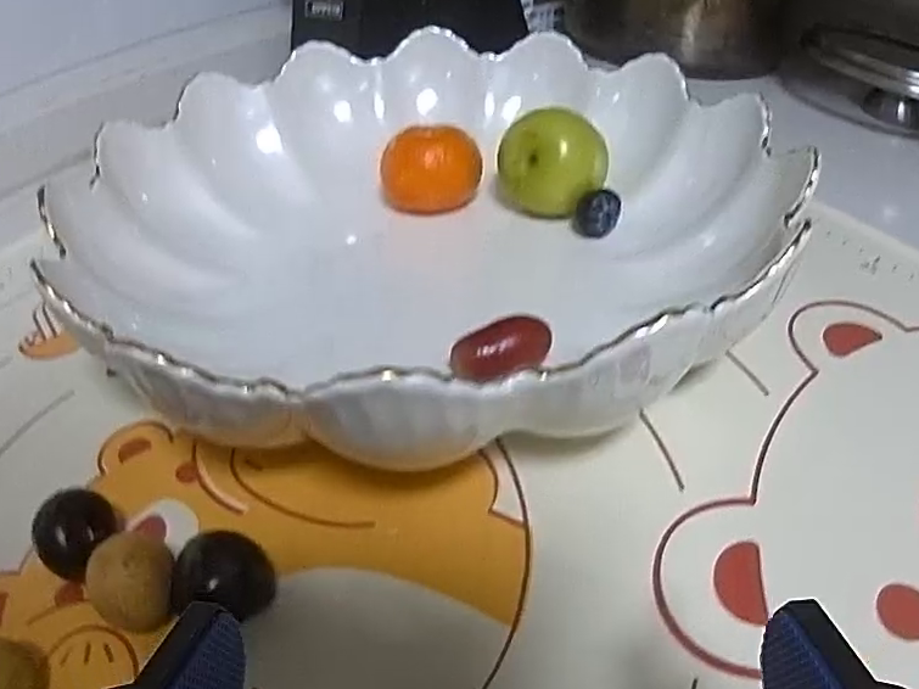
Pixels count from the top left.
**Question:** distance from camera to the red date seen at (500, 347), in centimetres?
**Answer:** 23.8 cm

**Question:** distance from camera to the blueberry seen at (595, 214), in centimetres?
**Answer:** 30.7 cm

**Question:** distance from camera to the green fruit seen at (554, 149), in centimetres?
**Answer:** 30.6 cm

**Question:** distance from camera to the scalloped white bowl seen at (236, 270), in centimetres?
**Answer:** 29.9 cm

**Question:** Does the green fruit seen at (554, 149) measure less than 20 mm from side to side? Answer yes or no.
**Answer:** no

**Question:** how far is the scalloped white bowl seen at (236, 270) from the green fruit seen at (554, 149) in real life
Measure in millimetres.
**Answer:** 143 mm

